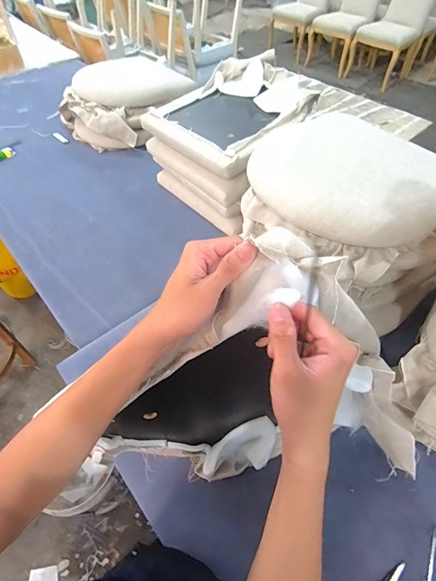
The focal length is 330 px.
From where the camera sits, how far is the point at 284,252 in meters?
0.325

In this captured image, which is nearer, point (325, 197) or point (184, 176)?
point (325, 197)

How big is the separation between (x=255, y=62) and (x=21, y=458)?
1.324 m

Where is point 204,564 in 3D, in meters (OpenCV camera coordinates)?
(-0.026, 0.511, 0.619)

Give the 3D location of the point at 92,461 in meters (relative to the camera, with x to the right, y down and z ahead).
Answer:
(-0.464, 0.634, 1.233)

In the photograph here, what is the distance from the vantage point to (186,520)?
2.136 feet

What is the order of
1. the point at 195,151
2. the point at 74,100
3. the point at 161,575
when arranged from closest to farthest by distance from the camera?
the point at 161,575 < the point at 195,151 < the point at 74,100

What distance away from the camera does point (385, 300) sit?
31.20 inches

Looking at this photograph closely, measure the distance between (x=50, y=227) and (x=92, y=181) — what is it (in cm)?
30.7

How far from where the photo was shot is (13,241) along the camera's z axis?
1102 millimetres

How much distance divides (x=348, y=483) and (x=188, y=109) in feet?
3.830

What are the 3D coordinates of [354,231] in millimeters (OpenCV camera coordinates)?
(262, -113, 638)

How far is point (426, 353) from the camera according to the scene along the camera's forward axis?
2.307 ft

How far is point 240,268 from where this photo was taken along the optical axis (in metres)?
0.315

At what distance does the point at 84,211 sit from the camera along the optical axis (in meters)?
1.201

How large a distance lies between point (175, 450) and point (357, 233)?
532mm

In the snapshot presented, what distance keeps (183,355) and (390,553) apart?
21.95 inches

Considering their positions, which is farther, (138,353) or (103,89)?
(103,89)

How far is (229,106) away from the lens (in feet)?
3.716

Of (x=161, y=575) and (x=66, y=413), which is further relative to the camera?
(x=161, y=575)

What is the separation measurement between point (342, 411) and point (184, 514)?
37.1 centimetres

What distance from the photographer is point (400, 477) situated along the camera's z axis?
25.91 inches

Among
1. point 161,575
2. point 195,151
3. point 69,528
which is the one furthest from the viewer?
point 69,528
